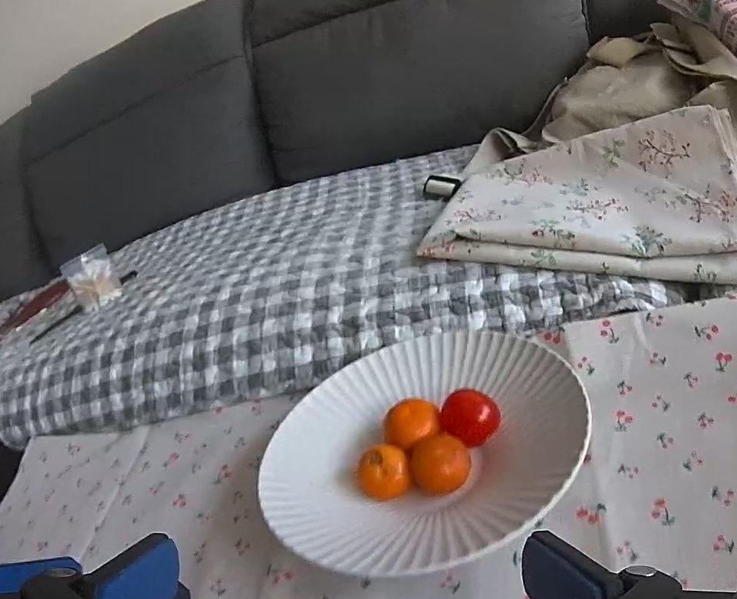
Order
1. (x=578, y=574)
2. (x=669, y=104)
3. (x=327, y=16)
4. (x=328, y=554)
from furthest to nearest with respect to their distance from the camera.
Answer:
(x=327, y=16), (x=669, y=104), (x=328, y=554), (x=578, y=574)

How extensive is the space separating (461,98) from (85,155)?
76.7 cm

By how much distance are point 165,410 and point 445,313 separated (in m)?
0.290

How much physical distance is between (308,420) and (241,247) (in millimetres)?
392

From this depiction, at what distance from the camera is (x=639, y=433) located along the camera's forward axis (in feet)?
1.097

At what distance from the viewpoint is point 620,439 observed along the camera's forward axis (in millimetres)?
338

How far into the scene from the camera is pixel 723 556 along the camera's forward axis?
0.236 m

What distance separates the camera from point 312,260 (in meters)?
0.601

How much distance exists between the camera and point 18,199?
1149 mm

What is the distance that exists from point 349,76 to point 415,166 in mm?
204

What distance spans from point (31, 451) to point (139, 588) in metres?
0.596

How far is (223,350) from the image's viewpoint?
53.5cm

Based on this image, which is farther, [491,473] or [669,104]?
[669,104]

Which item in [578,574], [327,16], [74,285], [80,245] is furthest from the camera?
[80,245]

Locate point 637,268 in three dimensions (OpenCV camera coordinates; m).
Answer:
(0.219, -0.032, 0.433)

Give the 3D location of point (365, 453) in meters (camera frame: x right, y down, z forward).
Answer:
(-0.002, 0.098, 0.356)

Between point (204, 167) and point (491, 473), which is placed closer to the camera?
point (491, 473)

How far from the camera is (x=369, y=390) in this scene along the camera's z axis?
1.416 feet

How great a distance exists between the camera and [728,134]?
0.476m

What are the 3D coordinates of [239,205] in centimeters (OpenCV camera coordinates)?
(-21.7, -16.4, 95.7)

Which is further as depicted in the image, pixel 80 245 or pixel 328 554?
pixel 80 245

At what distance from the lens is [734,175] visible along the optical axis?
0.452 m

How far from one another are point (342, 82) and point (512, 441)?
0.741 m
